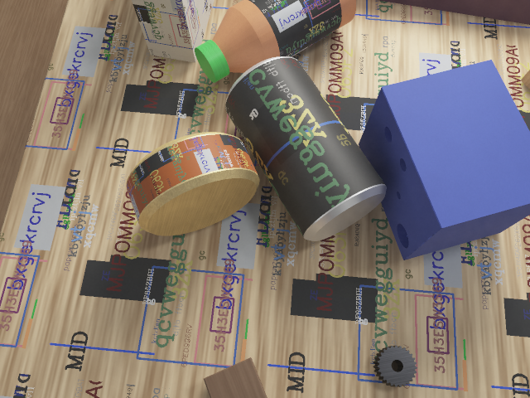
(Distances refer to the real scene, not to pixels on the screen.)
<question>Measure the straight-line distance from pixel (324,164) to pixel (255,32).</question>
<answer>roughly 12.2 cm</answer>
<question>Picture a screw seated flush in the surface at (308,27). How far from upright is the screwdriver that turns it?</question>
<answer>roughly 64 deg</answer>
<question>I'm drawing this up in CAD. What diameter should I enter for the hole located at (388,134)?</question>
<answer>roughly 1.1 cm</answer>
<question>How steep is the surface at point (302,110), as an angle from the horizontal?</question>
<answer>roughly 7 deg</answer>
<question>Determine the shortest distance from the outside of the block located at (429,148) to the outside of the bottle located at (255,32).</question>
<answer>roughly 8.6 cm</answer>
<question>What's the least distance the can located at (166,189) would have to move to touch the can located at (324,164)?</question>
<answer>roughly 0.6 cm</answer>
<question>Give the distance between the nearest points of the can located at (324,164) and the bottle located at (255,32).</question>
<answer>roughly 1.6 cm</answer>
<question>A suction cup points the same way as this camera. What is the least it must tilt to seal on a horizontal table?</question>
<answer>roughly 20 deg</answer>
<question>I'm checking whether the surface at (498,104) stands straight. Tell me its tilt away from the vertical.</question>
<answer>roughly 90 deg</answer>
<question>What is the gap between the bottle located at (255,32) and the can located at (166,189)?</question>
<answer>roughly 6.7 cm</answer>
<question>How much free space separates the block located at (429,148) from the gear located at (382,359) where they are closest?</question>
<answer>roughly 6.2 cm</answer>
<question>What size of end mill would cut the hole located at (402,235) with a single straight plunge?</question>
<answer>roughly 1.8 cm</answer>
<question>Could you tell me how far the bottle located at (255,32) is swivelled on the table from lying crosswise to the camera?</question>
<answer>roughly 35 deg</answer>
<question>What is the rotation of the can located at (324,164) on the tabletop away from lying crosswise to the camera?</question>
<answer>roughly 60 deg</answer>
